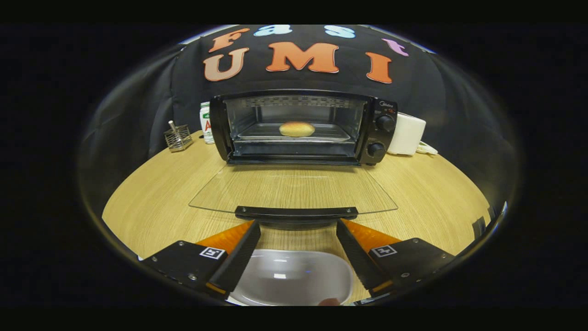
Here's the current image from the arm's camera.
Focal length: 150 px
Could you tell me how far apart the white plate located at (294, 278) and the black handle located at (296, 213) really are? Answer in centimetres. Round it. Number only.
9

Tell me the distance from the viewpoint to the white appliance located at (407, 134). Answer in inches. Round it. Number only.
13

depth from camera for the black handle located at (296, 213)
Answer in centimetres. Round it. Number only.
16

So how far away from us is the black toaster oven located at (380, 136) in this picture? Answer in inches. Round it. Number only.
10

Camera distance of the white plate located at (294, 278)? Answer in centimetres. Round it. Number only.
12

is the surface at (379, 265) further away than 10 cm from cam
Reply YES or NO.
NO

